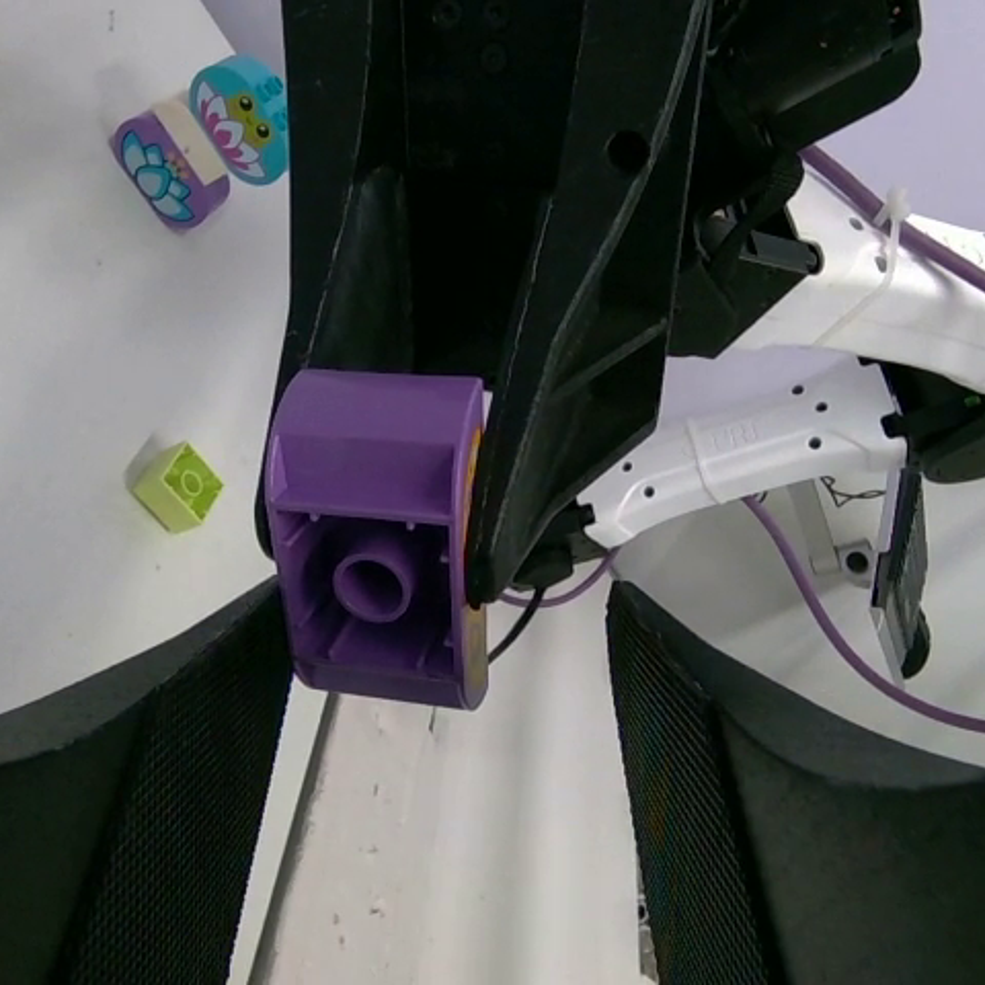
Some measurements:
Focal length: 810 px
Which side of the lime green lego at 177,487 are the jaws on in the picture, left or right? Right.
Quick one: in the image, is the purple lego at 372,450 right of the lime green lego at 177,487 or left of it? Right.
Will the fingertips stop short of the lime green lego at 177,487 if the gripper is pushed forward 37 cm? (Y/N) N.
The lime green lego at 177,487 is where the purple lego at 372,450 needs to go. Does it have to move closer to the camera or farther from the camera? Farther.
